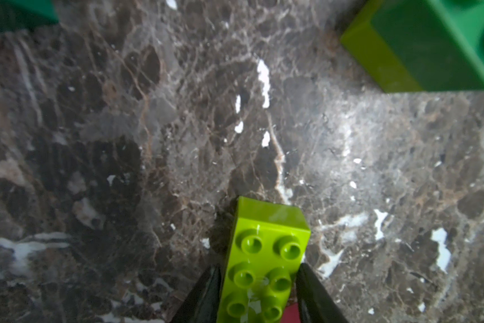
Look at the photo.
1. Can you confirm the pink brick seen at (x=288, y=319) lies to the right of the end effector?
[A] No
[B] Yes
[B] Yes
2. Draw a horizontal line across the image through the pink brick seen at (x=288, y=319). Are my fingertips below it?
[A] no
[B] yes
[A] no
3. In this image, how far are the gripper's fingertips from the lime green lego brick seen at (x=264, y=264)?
16 mm
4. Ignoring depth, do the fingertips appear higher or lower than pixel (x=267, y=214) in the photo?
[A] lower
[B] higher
[A] lower
